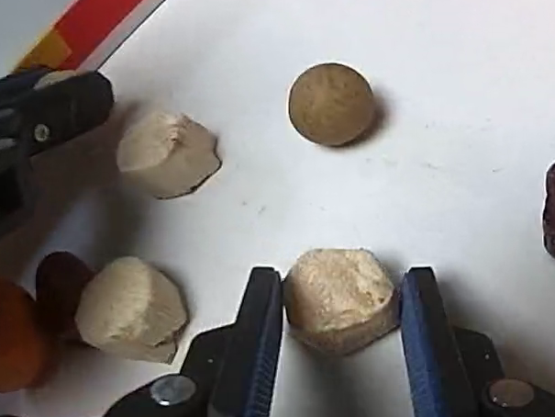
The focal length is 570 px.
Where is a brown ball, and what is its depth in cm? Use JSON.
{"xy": [331, 101], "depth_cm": 14.4}
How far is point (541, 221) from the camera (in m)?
0.130
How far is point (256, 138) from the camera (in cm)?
16.8
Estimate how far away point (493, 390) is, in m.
0.077
